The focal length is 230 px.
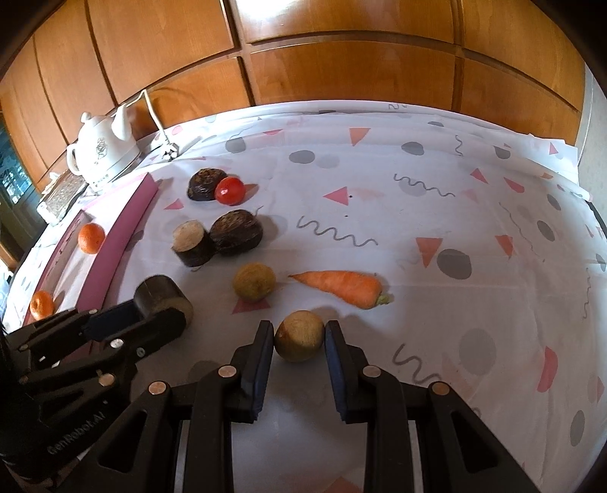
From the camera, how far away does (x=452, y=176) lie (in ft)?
0.661

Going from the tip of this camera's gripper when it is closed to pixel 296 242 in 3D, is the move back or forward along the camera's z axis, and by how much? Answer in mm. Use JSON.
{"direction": "forward", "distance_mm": 48}

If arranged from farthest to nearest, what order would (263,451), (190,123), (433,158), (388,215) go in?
1. (190,123)
2. (433,158)
3. (388,215)
4. (263,451)

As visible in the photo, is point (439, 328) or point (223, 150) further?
point (223, 150)

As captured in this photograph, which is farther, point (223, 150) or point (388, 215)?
point (223, 150)

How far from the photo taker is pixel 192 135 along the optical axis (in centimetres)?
38.7

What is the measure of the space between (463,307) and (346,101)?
0.363 metres

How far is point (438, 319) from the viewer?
12.2 cm

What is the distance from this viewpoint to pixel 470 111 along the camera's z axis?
0.266 meters

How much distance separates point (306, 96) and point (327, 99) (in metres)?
0.039

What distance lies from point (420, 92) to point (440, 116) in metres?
0.056

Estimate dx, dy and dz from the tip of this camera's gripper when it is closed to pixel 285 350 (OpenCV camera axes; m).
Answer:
(-0.007, 0.006, -0.018)

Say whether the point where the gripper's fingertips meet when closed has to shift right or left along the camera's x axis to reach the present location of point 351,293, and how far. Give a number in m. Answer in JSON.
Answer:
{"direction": "right", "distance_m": 0.029}

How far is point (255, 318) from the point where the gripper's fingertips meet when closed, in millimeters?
30

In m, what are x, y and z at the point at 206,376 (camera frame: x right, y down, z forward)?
(-0.032, 0.040, 0.072)

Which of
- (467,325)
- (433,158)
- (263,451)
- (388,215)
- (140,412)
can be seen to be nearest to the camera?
(140,412)

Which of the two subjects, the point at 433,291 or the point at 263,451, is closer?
the point at 263,451

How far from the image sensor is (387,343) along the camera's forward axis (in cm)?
12.0

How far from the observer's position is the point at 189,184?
0.741 ft

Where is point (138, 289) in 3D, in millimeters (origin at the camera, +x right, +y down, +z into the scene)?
(-100, 15, 121)

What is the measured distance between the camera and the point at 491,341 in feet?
0.339

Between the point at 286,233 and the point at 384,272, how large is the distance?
8.1 centimetres

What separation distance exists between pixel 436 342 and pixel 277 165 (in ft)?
0.767

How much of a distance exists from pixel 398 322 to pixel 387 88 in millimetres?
387

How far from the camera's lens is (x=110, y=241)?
176mm

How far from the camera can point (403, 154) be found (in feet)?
0.760

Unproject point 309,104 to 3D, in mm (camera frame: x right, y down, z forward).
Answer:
(20, -278, 336)
